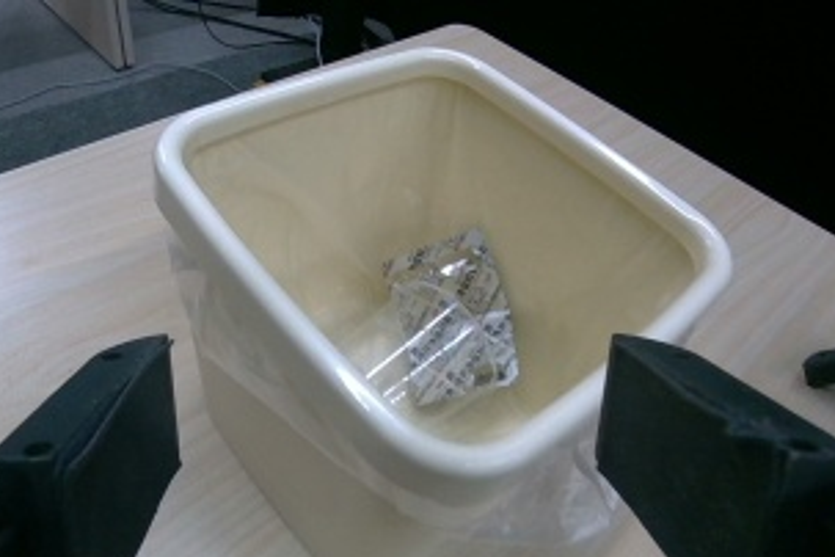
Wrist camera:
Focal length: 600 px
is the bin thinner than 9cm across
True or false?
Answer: False
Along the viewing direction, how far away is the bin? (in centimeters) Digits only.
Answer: 27.7
